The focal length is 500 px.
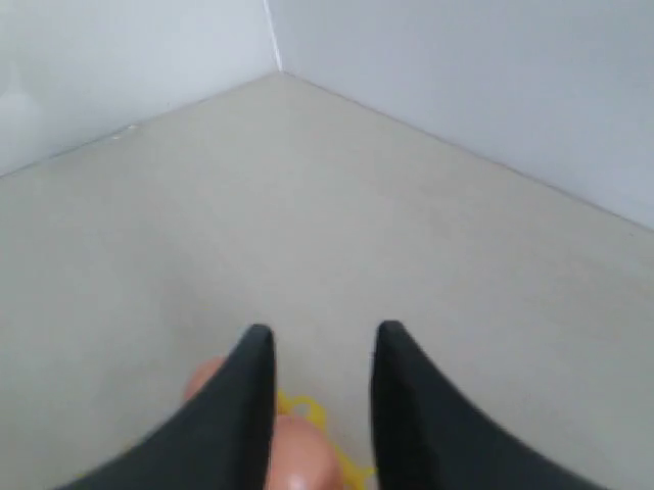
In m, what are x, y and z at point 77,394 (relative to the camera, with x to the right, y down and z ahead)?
(-0.157, 0.108, 0.322)

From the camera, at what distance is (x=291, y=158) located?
1.720ft

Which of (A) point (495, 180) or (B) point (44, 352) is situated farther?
(A) point (495, 180)

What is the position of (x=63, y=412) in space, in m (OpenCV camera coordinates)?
(-0.161, 0.116, 0.312)

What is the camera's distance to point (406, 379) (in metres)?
0.089

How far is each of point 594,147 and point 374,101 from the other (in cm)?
26.3

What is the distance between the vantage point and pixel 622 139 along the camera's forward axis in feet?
1.130

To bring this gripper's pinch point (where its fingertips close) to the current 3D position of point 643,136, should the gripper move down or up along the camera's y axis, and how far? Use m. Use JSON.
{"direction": "up", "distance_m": 0.089}

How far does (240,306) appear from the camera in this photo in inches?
14.22

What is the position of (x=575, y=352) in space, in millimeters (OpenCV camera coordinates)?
(143, 74, 291)

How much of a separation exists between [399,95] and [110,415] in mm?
396

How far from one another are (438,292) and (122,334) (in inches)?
8.80

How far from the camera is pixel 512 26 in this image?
1.246ft

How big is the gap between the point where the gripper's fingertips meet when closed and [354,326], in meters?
0.215

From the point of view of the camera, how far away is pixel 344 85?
611mm

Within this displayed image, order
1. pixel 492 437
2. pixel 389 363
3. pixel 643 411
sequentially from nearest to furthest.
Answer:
pixel 492 437, pixel 389 363, pixel 643 411

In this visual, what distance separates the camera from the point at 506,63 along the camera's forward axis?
0.399 metres

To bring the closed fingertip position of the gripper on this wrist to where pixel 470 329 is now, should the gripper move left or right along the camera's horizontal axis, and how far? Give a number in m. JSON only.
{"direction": "right", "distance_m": 0.091}

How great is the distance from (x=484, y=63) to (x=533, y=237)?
0.151 m

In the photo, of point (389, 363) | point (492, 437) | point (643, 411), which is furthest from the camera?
point (643, 411)

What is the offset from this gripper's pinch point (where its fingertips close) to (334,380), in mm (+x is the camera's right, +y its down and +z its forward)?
(6, 61, 180)

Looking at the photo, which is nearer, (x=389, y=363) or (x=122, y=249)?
(x=389, y=363)

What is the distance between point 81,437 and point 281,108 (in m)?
0.438

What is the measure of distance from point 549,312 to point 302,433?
0.619ft

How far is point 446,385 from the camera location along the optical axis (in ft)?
0.287

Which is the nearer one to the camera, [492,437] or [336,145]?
[492,437]

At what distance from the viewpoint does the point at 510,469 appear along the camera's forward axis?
6.3cm
